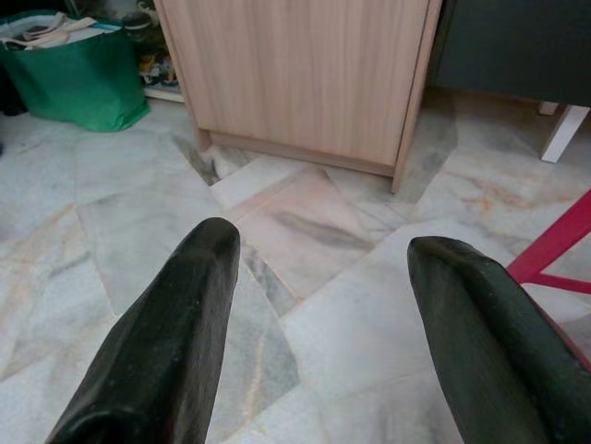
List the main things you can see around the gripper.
Bag, cabinet, tiled floor, furniture legs
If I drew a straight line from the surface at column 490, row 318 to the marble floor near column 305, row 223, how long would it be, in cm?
82.3
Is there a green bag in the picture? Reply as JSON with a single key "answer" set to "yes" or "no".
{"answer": "yes"}
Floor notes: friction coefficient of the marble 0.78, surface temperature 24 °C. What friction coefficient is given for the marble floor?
The marble floor's friction coefficient is given as 0.78.
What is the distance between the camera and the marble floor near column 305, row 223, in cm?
88.7
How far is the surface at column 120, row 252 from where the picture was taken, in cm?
85.5
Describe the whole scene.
Two dark gripper fingers reach in over a pale marble floor laid in angular pieces. A light wood-grain cabinet stands ahead, with a full green bag to its left and a dark piece of furniture with a white leg to its right. Part of a red frame shows at the right edge.
